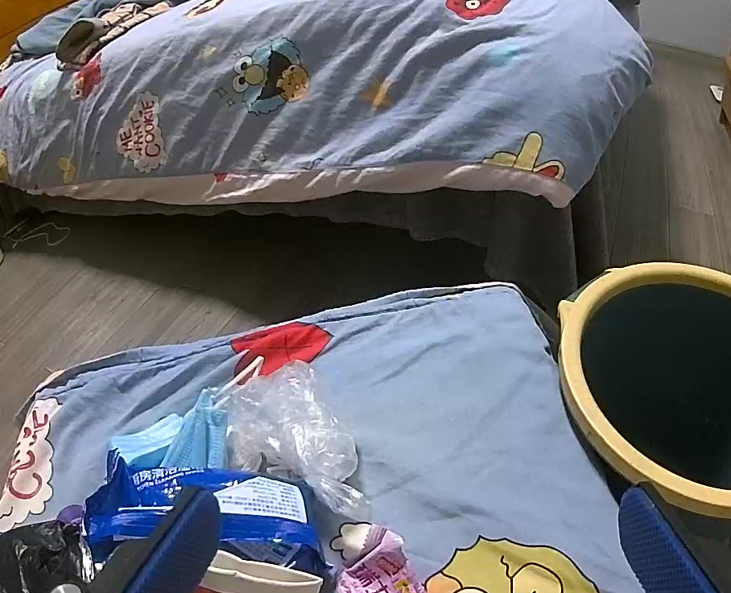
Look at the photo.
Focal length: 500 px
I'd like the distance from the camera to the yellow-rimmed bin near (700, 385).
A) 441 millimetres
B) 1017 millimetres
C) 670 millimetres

A

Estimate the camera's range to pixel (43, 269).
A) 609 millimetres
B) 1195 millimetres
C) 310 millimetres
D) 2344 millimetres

B

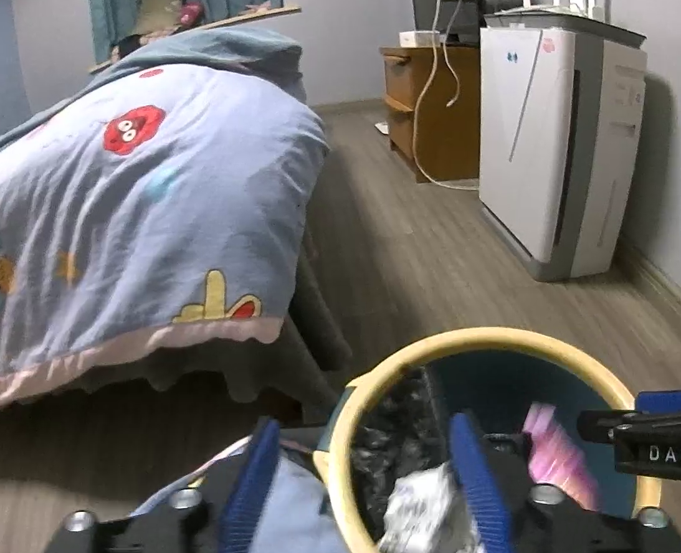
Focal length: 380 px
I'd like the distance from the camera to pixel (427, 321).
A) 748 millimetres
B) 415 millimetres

A

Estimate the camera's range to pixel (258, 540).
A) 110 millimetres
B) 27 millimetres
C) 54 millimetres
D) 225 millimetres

D

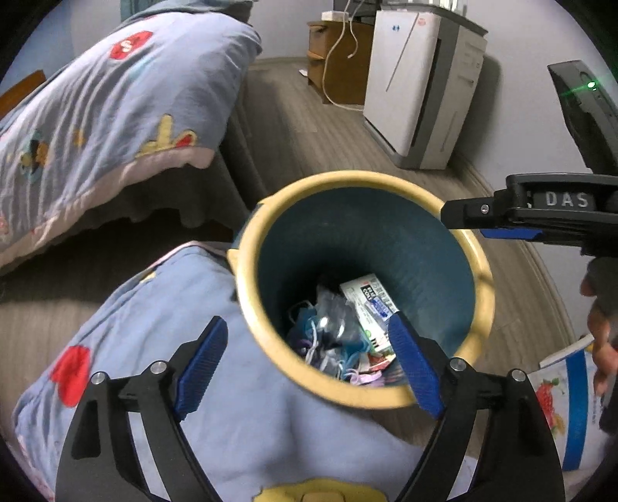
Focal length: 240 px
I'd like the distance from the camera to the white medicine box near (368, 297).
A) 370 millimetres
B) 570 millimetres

A

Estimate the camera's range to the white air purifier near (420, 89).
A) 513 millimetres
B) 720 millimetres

A

